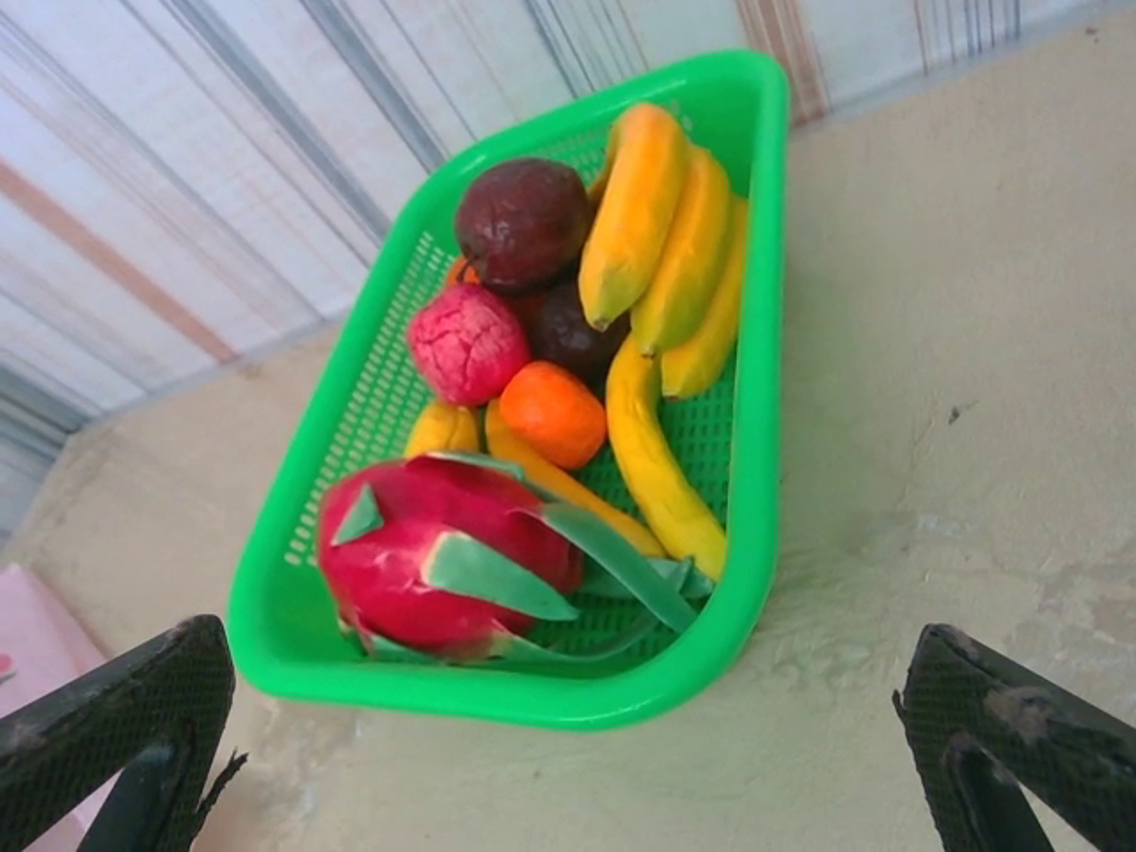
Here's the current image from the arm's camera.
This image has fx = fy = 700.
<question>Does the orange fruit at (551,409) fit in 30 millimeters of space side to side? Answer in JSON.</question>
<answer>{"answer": false}</answer>
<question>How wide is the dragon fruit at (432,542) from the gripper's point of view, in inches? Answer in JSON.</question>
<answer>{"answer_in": 3.2}</answer>
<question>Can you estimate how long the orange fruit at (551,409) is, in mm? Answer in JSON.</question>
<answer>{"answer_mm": 59}</answer>
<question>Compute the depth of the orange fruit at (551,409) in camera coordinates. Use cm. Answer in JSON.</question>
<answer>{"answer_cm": 35.8}</answer>
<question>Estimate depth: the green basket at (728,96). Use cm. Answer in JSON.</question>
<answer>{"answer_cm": 39.6}</answer>
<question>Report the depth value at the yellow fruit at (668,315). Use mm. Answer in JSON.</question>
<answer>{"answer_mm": 321}</answer>
